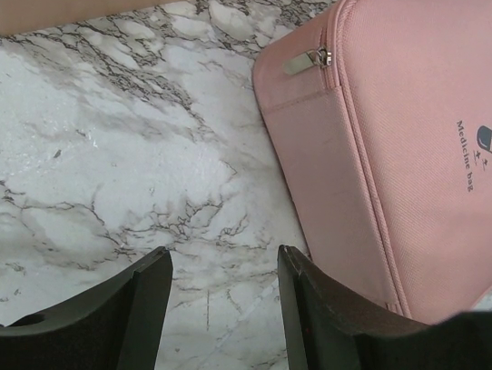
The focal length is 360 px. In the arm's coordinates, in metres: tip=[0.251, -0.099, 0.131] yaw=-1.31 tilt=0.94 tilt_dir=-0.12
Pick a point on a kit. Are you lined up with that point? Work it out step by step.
Kit: at (401, 167)
Going straight down, the gripper lands at: (153, 231)
Offset right in the picture ~ 0.137 m
Offset up in the picture ~ 0.042 m
Picture right, in the arm's axes = (cos(yaw), sin(yaw)) = (cos(-1.31), sin(-1.31)) = (0.258, -0.966)
Picture up, in the arm's axes = (-sin(yaw), cos(yaw)) = (0.966, 0.258)
Move = offset right * picture right + offset up * picture up = 0.137 * (0.258, -0.966) + 0.042 * (0.966, 0.258) = (0.076, -0.122) m
Target = tip + move = (0.251, -0.099) + (0.076, -0.122) = (0.327, -0.221) m
Length of the move = sqrt(0.076**2 + (-0.122)**2) = 0.144 m
Lined up (within 0.02 m)? 0.144 >= 0.02, so no
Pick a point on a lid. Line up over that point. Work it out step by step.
Lid: at (478, 155)
Going straight down, the gripper lands at: (153, 231)
Offset right in the picture ~ 0.215 m
Offset up in the picture ~ 0.053 m
Picture right, in the arm's axes = (cos(yaw), sin(yaw)) = (cos(-1.31), sin(-1.31)) = (0.258, -0.966)
Picture up, in the arm's axes = (-sin(yaw), cos(yaw)) = (0.966, 0.258)
Move = offset right * picture right + offset up * picture up = 0.215 * (0.258, -0.966) + 0.053 * (0.966, 0.258) = (0.107, -0.194) m
Target = tip + move = (0.251, -0.099) + (0.107, -0.194) = (0.358, -0.293) m
Length of the move = sqrt(0.107**2 + (-0.194)**2) = 0.222 m
Lined up before moving (within 0.02 m)? 0.222 >= 0.02, so no
